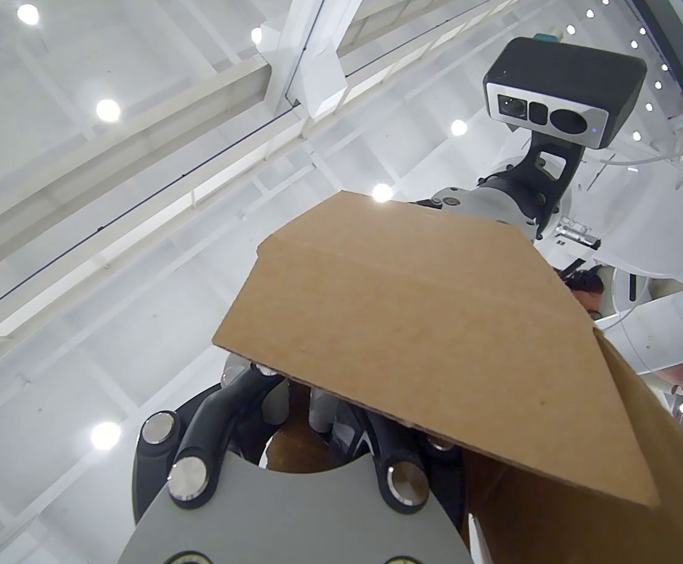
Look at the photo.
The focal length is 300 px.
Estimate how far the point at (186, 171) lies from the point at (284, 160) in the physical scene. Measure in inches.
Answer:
46.2 inches or so.
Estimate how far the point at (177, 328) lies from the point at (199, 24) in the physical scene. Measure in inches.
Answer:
138.7 inches or so.
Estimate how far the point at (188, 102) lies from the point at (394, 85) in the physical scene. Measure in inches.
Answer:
113.1 inches or so.
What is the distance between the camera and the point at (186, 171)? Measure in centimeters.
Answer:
It's roughly 318.3 centimeters from the lens.
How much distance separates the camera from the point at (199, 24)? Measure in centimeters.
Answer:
It's 300.0 centimeters away.
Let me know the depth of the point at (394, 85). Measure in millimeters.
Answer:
It's about 4150 millimeters away.
